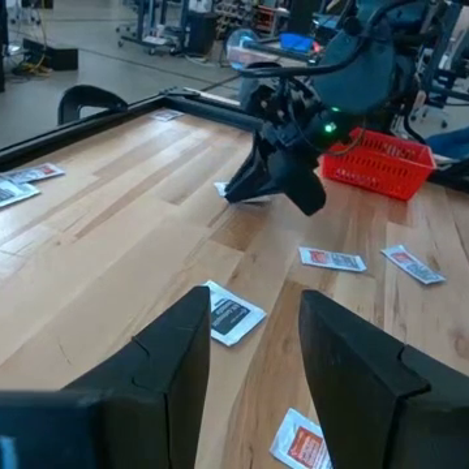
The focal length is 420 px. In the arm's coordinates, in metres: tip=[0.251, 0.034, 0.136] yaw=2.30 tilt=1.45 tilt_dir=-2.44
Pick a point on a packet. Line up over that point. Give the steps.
Packet: at (231, 313)
Going straight down, the gripper lands: below the picture
Gap right in the picture ≈ 0.020 m
Gap up in the picture ≈ 0.177 m
Picture right, in the arm's axes = (cos(yaw), sin(yaw)) = (cos(2.30), sin(2.30)) = (-0.666, 0.746)
Picture up, in the arm's axes = (-sin(yaw), cos(yaw)) = (-0.746, -0.666)
Move = gap right × picture right + gap up × picture up = 0.020 × (-0.666, 0.746) + 0.177 × (-0.746, -0.666) = (-0.145, -0.103) m
Goal = tip + move = (0.251, 0.034) + (-0.145, -0.103) = (0.106, -0.069) m
Length of the move = √((-0.145)² + (-0.103)²) = 0.178 m
Already lined up (within 0.02 m)? 0.178 ≥ 0.02, so no
